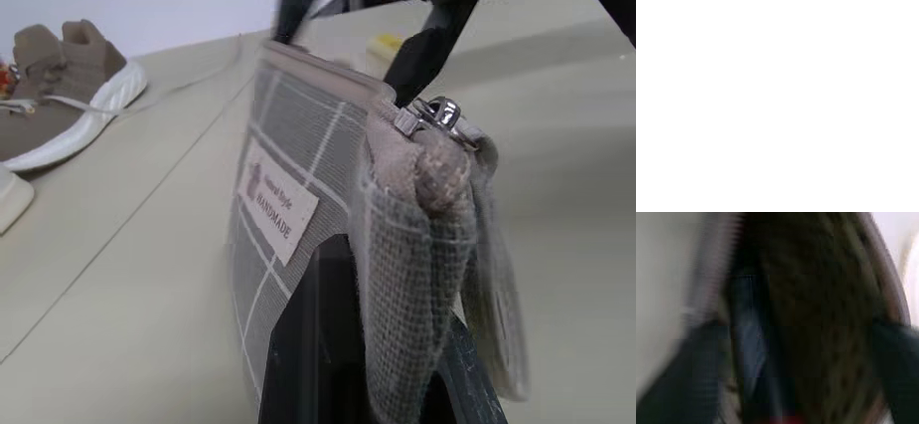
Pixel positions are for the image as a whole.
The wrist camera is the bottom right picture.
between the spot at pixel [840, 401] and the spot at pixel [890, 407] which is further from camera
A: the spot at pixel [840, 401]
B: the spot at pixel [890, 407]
A: the spot at pixel [840, 401]
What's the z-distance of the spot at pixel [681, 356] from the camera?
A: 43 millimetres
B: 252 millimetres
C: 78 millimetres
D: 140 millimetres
C: 78 millimetres
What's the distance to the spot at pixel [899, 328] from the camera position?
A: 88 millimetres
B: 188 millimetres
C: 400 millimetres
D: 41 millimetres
A: 88 millimetres
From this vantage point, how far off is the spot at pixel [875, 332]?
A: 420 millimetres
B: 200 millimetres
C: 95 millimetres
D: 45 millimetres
C: 95 millimetres
